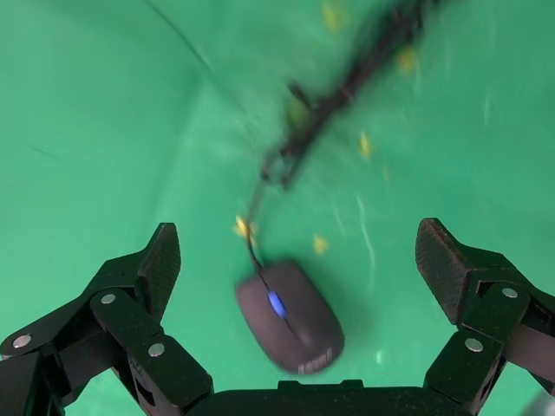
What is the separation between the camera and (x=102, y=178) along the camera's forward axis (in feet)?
0.762

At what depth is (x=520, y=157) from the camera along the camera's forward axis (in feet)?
0.936

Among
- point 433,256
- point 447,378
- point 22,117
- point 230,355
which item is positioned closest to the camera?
point 447,378

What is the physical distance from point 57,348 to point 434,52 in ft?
0.831

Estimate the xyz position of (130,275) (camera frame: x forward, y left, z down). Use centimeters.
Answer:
(10.8, 4.3, 1.9)

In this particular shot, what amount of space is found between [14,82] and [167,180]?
3.82 inches

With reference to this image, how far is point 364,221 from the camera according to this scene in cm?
28.1

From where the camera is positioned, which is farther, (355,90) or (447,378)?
(355,90)

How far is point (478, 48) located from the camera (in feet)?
0.805

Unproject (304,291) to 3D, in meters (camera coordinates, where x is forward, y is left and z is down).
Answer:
(0.285, -0.020, 0.063)

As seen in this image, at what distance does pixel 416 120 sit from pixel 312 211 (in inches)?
3.69

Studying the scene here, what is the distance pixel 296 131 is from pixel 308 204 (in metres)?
0.052

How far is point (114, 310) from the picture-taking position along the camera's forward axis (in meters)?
0.093

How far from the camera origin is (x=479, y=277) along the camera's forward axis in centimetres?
10.7

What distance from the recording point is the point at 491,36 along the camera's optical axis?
0.801 ft

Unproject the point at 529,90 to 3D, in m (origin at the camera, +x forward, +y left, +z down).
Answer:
(0.265, -0.176, -0.082)

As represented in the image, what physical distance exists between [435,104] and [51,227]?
0.865ft

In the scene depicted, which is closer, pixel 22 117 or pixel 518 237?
pixel 22 117

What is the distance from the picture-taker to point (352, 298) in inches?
12.12

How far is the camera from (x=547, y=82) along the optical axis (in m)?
0.265

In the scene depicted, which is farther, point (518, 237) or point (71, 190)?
point (518, 237)

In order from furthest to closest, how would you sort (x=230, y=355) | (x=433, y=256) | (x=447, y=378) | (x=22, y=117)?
(x=230, y=355) > (x=22, y=117) > (x=433, y=256) > (x=447, y=378)

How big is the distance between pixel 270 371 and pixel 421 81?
0.254m
